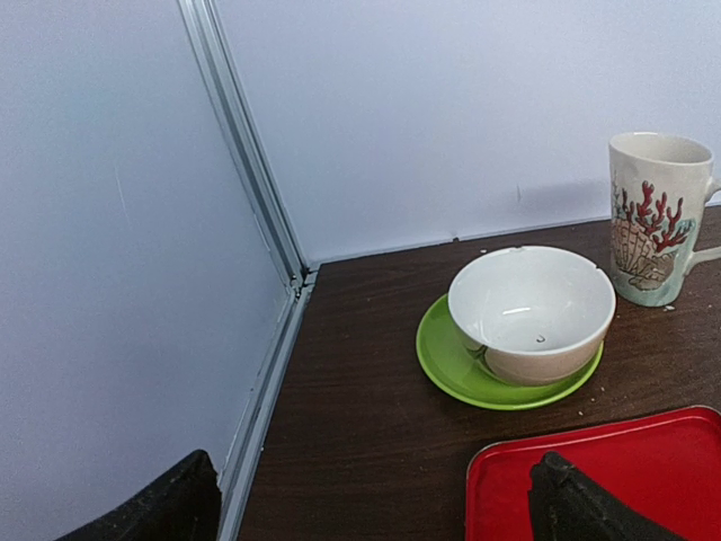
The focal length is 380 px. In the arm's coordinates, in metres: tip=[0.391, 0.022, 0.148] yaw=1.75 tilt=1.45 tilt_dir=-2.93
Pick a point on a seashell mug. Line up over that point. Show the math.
Seashell mug: at (659, 220)
Where the gripper would land: below the picture
Gap right in the picture ≈ 0.216 m
Gap up in the picture ≈ 0.172 m
Picture right, in the arm's axes = (cos(yaw), sin(yaw)) = (cos(1.75), sin(1.75)) = (-0.178, 0.984)
Picture up, in the arm's axes = (-sin(yaw), cos(yaw)) = (-0.984, -0.178)
Move = gap right * picture right + gap up * picture up = 0.216 * (-0.178, 0.984) + 0.172 * (-0.984, -0.178) = (-0.208, 0.182) m
Target = tip + move = (0.391, 0.022) + (-0.208, 0.182) = (0.183, 0.204) m
Length of the move = sqrt((-0.208)^2 + 0.182^2) = 0.276 m
Already lined up (within 0.02 m)? 0.276 >= 0.02, so no
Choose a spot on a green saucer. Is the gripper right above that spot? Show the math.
Green saucer: at (446, 361)
Where the gripper would land: below the picture
Gap right in the picture ≈ 0.029 m
Gap up in the picture ≈ 0.162 m
Picture right, in the arm's axes = (cos(yaw), sin(yaw)) = (cos(1.75), sin(1.75)) = (-0.178, 0.984)
Picture up, in the arm's axes = (-sin(yaw), cos(yaw)) = (-0.984, -0.178)
Move = gap right * picture right + gap up * picture up = 0.029 * (-0.178, 0.984) + 0.162 * (-0.984, -0.178) = (-0.165, 0.000) m
Target = tip + move = (0.391, 0.022) + (-0.165, 0.000) = (0.226, 0.022) m
Length of the move = sqrt((-0.165)^2 + 0.000^2) = 0.165 m
Lined up (within 0.02 m)? 0.165 >= 0.02, so no
